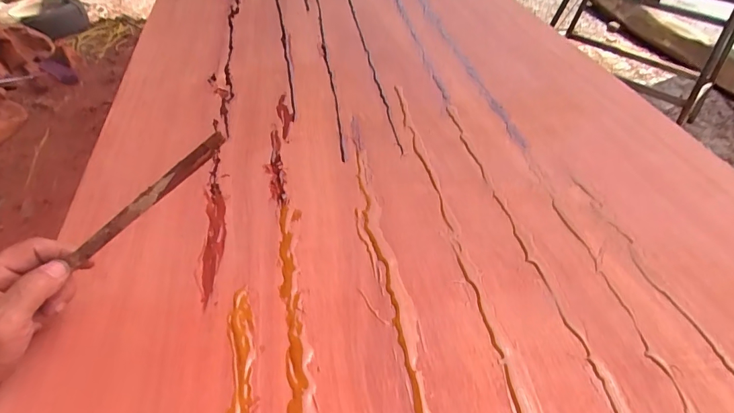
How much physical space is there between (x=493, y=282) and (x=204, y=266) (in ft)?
0.922

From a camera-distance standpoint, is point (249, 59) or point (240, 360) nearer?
point (240, 360)

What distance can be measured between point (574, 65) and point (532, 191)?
319 mm

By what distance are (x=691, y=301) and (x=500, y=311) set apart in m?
0.178

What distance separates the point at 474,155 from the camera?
0.529 metres

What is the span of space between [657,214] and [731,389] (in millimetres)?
191

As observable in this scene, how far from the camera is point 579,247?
42.2cm

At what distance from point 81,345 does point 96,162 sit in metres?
0.231

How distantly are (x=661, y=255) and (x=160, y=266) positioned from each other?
497mm

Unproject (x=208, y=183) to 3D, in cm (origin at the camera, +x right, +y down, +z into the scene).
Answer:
(-18.5, -2.7, 48.0)

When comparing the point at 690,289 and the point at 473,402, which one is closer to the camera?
the point at 473,402

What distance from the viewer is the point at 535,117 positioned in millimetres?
571

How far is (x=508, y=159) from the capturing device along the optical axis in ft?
1.701

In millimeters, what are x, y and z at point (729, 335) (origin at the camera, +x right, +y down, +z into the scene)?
(310, 111, 352)

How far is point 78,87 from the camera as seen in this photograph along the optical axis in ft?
7.688

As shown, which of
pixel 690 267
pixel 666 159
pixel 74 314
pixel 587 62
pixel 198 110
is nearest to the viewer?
pixel 74 314

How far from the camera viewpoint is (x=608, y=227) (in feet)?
1.456

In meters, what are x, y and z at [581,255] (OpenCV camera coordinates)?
(0.216, 0.049, 0.414)

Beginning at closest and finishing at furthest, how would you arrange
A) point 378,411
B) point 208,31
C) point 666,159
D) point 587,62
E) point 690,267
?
point 378,411
point 690,267
point 666,159
point 587,62
point 208,31

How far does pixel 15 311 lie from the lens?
0.959ft

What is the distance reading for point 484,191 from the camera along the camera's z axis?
0.474 metres

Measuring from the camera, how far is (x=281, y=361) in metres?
0.338

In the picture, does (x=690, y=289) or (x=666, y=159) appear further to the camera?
(x=666, y=159)
